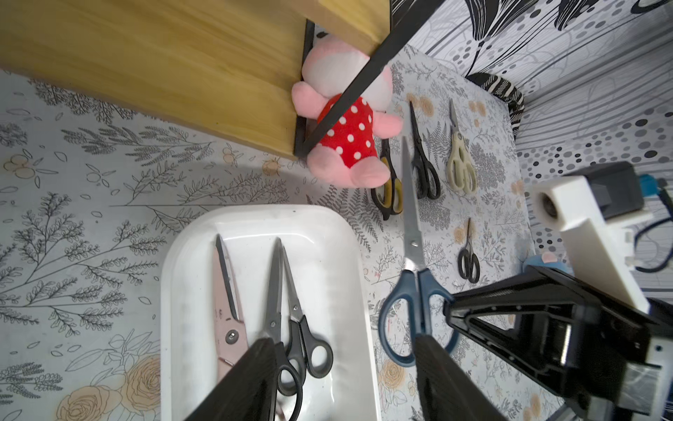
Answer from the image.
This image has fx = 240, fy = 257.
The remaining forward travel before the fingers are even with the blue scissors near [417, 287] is 0.084 metres.
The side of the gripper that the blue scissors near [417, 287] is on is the right.
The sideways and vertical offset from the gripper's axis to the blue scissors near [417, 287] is 0.062 metres right and 0.051 metres down.
